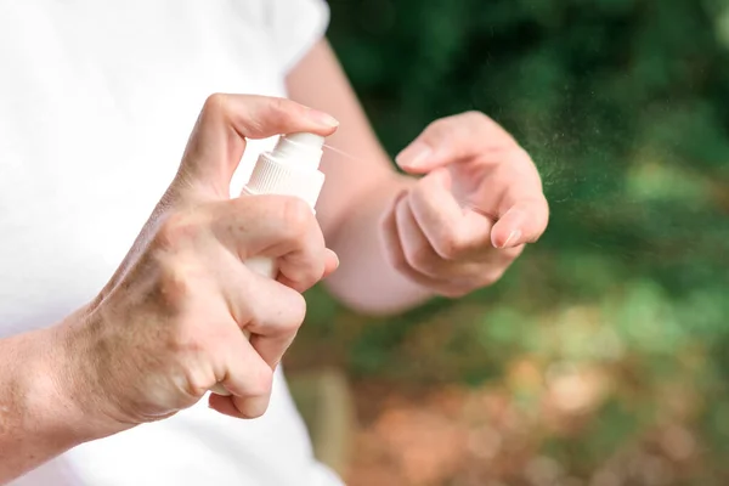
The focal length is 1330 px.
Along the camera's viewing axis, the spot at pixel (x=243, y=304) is 50.0 cm out.
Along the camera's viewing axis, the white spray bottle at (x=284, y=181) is 50.8 cm out.
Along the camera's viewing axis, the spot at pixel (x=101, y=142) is 62.4 cm out.
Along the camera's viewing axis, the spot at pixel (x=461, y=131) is 59.0 cm out.
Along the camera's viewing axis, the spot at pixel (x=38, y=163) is 62.5 cm out.
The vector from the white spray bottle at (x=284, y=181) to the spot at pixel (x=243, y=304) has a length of 5.0 cm.
